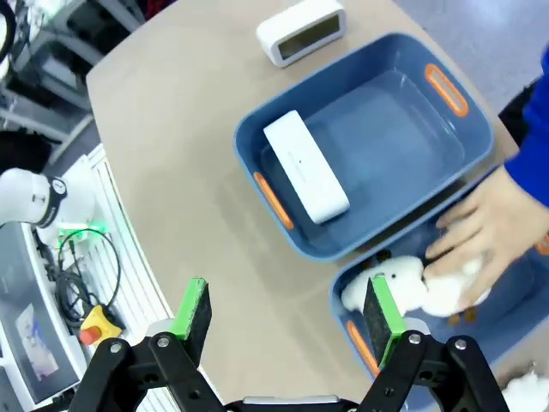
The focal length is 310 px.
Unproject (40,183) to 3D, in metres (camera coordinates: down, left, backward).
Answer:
(-0.061, 0.498, -0.532)

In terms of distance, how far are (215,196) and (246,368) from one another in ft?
0.853

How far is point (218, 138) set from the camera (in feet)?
1.563

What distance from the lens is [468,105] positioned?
0.320 metres

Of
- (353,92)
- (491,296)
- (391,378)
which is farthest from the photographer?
(353,92)

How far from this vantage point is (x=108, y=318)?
62.2cm

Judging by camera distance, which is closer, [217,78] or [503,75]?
[217,78]

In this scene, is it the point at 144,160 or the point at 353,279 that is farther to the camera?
the point at 144,160

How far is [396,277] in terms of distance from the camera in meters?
0.336

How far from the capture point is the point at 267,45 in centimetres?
41.3

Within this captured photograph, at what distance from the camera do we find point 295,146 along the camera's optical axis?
35.6 cm

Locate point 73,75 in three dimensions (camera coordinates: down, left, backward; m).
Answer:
(-0.873, 1.289, -1.569)

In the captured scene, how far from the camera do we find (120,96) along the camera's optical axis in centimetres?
54.7

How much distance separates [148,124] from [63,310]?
57.6 cm

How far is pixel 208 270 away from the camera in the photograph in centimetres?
45.1

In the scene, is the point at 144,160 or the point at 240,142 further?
the point at 144,160

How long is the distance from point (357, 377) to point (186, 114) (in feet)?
1.598

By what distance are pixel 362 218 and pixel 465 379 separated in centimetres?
33.8

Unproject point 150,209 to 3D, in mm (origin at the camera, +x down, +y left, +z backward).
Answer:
(-3, 205, -488)

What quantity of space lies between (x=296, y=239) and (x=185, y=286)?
21.0 centimetres

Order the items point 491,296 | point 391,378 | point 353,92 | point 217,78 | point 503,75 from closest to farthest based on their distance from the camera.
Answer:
point 391,378
point 491,296
point 353,92
point 217,78
point 503,75

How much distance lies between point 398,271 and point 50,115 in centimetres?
180.1

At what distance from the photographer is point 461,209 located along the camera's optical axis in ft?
1.024
